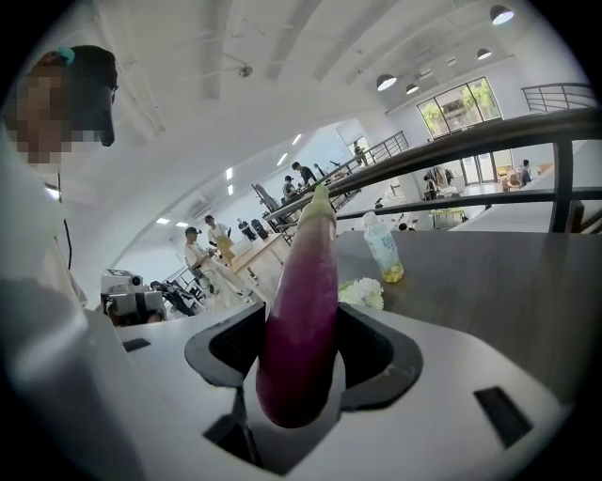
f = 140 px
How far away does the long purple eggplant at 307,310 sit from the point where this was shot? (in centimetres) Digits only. 8.1
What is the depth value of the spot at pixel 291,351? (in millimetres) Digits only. 71
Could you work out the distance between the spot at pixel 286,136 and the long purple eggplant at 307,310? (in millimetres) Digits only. 3443
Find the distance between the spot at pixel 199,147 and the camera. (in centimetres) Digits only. 189.6
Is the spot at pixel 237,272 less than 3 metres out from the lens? yep
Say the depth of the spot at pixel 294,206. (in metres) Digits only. 1.333
